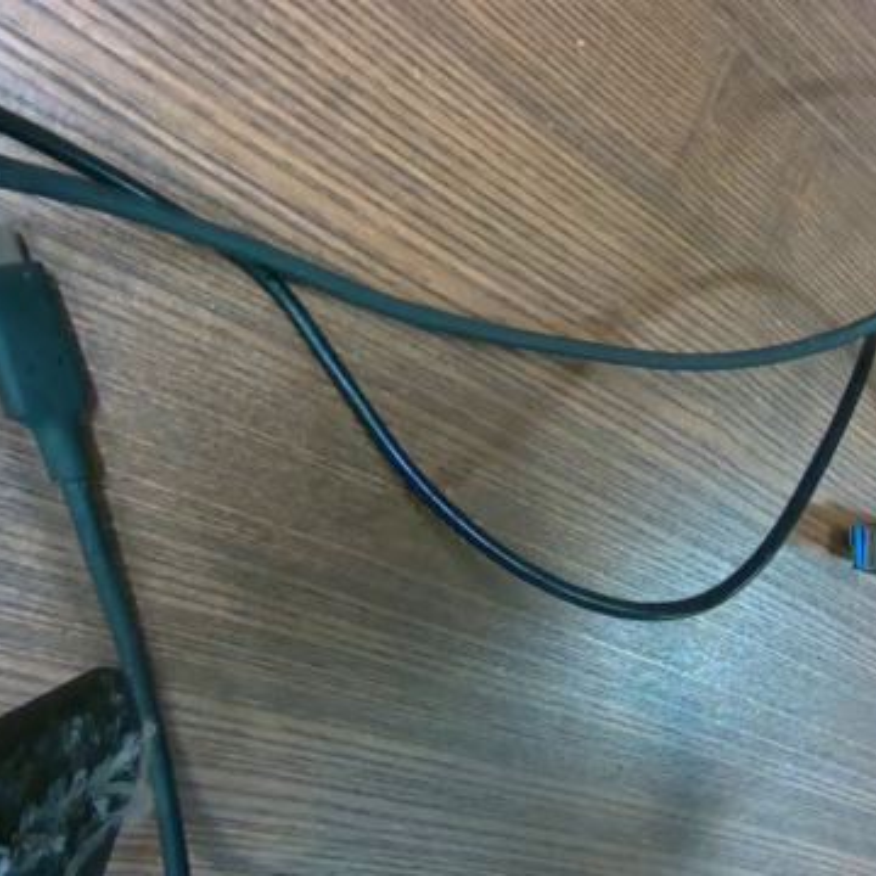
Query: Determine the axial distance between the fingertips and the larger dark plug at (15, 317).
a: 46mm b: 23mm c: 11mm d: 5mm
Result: a
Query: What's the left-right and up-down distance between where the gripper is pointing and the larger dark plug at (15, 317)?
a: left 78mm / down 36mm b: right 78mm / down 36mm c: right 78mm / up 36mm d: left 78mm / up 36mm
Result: d
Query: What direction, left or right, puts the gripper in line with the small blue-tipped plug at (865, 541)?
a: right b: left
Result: a
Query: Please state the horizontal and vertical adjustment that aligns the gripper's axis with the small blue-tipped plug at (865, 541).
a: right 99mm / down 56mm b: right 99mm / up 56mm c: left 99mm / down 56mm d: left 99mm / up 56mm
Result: a
